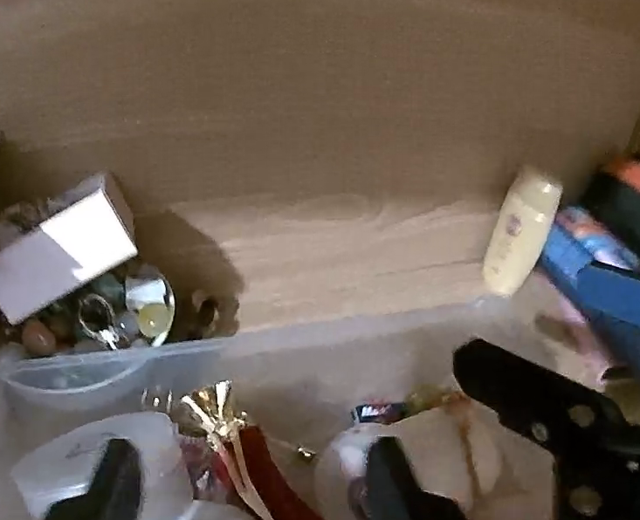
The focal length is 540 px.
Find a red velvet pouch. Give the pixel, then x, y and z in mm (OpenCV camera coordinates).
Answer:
[283, 502], at (-11, 82, 170)

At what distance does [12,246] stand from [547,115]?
370 millimetres

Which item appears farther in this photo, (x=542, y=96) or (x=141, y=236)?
(x=542, y=96)

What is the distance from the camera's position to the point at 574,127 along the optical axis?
15.68 inches

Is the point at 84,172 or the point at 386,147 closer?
the point at 84,172

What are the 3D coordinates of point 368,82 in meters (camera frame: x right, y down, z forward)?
(0.030, -0.107, 0.311)

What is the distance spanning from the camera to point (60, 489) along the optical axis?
150 mm

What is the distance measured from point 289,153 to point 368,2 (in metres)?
0.103

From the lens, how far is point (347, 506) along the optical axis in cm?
21.4

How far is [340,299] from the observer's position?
0.382 meters

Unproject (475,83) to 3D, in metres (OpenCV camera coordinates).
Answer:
(0.106, -0.120, 0.339)

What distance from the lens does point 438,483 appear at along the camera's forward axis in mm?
197

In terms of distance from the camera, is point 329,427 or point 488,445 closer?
point 488,445

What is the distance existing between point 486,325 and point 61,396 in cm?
29.3

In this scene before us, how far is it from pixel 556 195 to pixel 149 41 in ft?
0.924

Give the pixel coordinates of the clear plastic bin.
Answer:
(204, 353)

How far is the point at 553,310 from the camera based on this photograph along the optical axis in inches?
16.19

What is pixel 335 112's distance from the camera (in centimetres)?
31.5

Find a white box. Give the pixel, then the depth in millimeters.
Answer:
(60, 257), 219 millimeters

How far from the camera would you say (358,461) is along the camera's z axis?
8.32 inches
